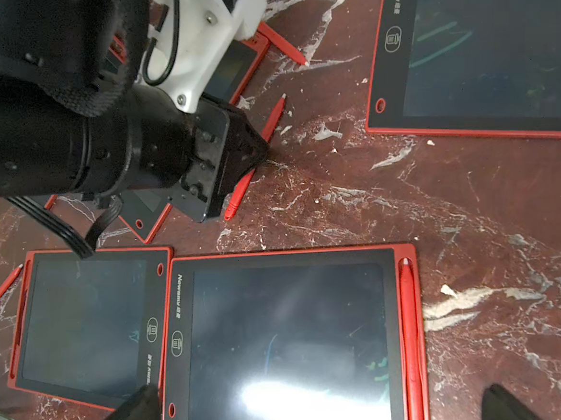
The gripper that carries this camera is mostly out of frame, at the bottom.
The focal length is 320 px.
- The writing tablet at (x=289, y=338) is on the left or the right of the end effector?
Options: left | right
- left
- Tell me how far the end effector's fingertips are from the stylus at (x=407, y=282).
Options: 0.147 m | 0.264 m | 0.476 m
- 0.147 m
- Would the gripper still be short of the writing tablet at (x=289, y=338) after advancing 0.06 m in the direction it points?
Options: Yes | No
- Yes
